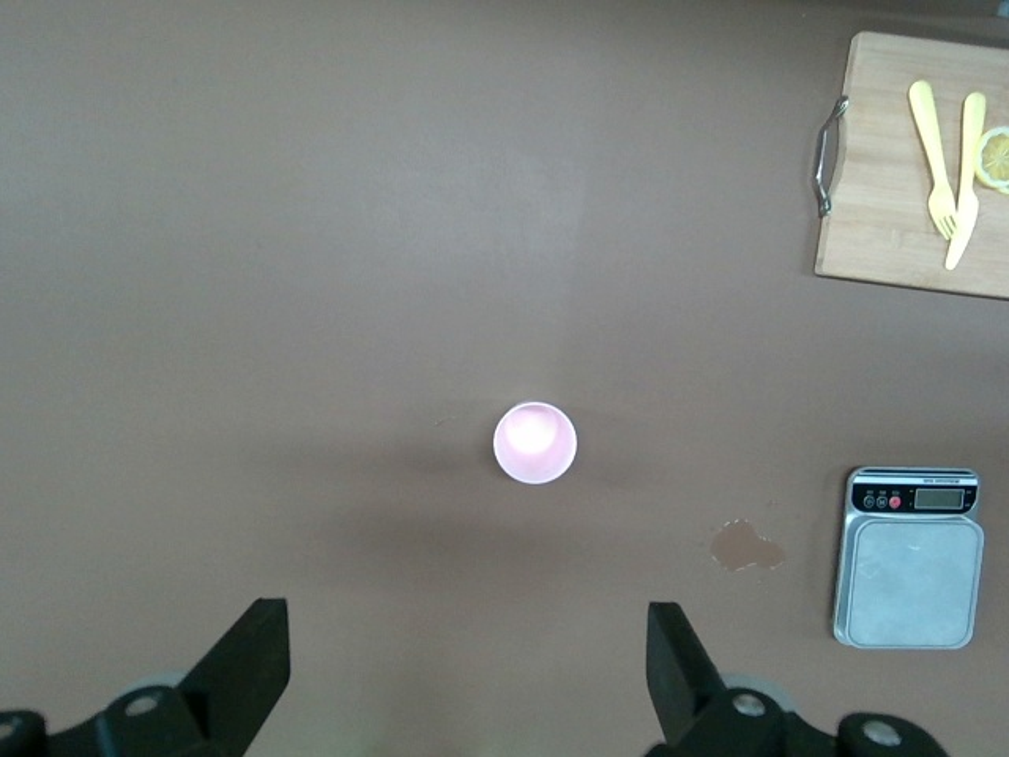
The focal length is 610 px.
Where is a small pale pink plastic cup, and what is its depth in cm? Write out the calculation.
Position in the image: (533, 434)
Edges: (494, 443), (576, 443)
Span in pixels = 576 - 494 = 82 px
Physical span: about 8.5 cm
Distance = focal length * physical span / span in pixels = 610 * 8.5 / 82 = 63.2 cm
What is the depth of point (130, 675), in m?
0.660
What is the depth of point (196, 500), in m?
0.642
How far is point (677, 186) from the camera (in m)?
0.629
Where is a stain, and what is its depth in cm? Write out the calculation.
Position in the image: (741, 548)
Edges: (720, 532), (765, 567)
Span in pixels = sqrt((765 - 720)^2 + (567 - 532)^2) = 57 px
Physical span: about 6.6 cm
Distance = focal length * physical span / span in pixels = 610 * 6.6 / 57 = 70.6 cm
